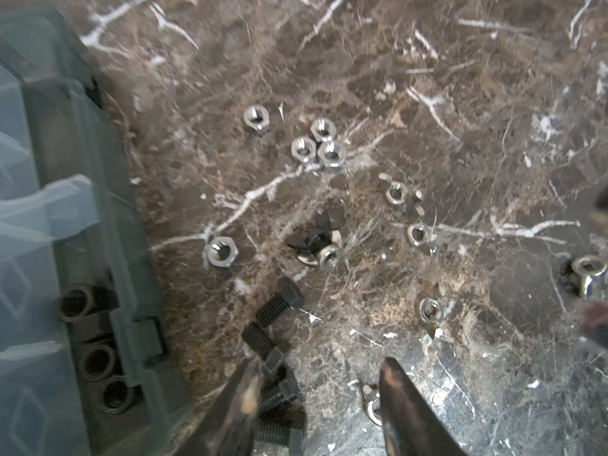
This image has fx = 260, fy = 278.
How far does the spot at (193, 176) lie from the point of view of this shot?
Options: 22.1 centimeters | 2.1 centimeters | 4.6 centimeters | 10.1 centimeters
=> 22.1 centimeters
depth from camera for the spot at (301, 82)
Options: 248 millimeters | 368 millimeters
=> 248 millimeters
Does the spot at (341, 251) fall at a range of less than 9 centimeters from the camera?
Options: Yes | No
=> No
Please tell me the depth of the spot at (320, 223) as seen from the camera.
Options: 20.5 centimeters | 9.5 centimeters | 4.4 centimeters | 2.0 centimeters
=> 20.5 centimeters
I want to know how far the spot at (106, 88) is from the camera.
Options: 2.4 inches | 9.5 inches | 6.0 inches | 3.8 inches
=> 9.5 inches
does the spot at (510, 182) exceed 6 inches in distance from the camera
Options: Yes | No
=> Yes
